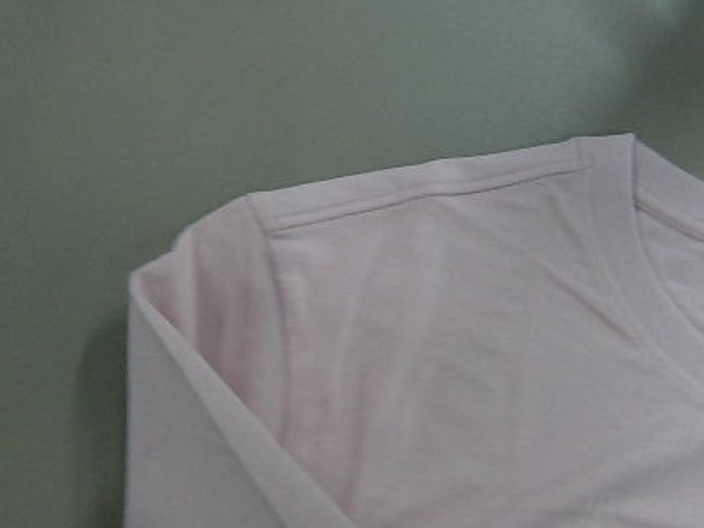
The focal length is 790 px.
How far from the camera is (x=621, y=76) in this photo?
33.0 centimetres

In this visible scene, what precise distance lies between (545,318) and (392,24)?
133 millimetres

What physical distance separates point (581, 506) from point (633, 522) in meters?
0.02

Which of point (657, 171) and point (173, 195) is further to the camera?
point (657, 171)

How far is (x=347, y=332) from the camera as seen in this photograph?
28.0 centimetres

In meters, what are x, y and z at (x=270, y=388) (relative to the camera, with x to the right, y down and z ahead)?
(-0.028, 0.042, 0.269)

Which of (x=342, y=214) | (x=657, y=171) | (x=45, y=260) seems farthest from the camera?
(x=657, y=171)

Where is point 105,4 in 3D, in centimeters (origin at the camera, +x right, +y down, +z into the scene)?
(-9.7, -10.2, 31.0)

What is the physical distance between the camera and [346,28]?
0.32 metres

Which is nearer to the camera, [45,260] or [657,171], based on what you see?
[45,260]

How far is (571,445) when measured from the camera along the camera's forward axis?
0.28 m

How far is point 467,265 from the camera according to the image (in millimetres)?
294

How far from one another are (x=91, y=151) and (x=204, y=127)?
0.04 meters

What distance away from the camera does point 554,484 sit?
0.888ft

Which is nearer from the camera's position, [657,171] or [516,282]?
[516,282]

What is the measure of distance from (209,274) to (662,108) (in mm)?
195

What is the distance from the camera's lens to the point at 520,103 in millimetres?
319

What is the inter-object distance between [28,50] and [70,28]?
1.8cm

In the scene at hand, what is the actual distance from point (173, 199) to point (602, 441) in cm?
17.4

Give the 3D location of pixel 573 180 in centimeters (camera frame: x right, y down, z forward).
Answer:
(8.6, -3.3, 31.1)

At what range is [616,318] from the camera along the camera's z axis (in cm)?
29.4

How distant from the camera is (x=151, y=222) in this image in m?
0.28

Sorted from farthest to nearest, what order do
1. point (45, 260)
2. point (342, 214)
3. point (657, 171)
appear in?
point (657, 171)
point (342, 214)
point (45, 260)
